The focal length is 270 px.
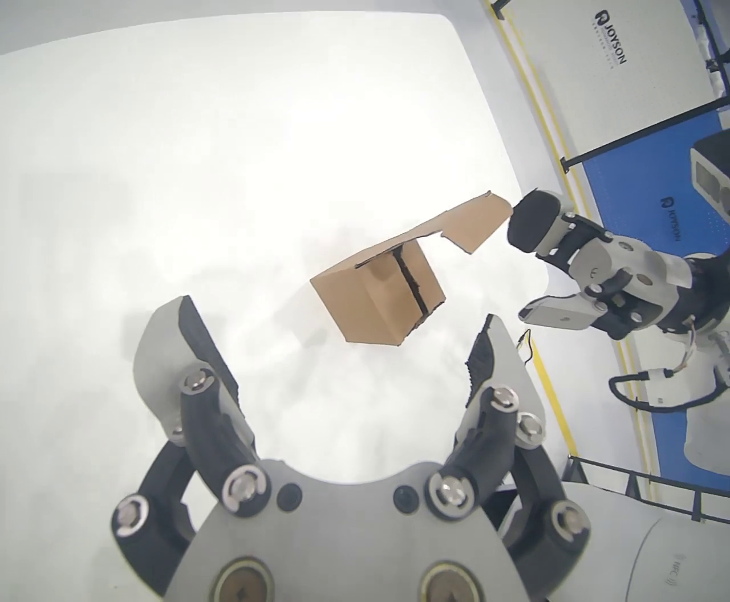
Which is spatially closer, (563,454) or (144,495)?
(144,495)

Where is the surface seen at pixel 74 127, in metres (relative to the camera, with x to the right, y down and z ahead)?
(-0.199, -0.130, 0.179)

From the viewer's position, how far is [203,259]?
0.737 feet

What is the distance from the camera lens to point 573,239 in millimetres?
227

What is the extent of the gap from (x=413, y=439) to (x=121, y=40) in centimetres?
49.6

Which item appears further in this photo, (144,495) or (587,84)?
(587,84)

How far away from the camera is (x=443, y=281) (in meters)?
0.40

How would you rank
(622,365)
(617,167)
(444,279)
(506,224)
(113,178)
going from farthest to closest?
(622,365)
(617,167)
(506,224)
(444,279)
(113,178)

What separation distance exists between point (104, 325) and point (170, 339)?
6.43 inches

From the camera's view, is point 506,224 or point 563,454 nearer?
point 506,224

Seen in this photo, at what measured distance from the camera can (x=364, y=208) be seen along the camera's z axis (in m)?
0.33

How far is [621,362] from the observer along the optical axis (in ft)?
8.80

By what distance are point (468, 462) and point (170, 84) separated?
325mm

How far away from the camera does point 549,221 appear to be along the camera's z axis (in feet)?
0.77

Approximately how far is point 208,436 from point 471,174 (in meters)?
0.54

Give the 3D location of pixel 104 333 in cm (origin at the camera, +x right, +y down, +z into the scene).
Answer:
(-17.3, 1.9, 18.4)

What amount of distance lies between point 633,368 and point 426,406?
3.90 meters

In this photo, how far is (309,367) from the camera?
0.893ft

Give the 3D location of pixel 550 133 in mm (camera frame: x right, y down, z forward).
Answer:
(1757, -1507, 2259)

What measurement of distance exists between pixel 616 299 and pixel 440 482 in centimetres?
20.9

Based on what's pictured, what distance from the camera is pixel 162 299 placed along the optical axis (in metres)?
0.21

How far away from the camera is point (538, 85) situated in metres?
2.14

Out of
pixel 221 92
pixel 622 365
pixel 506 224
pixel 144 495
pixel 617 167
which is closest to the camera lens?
pixel 144 495
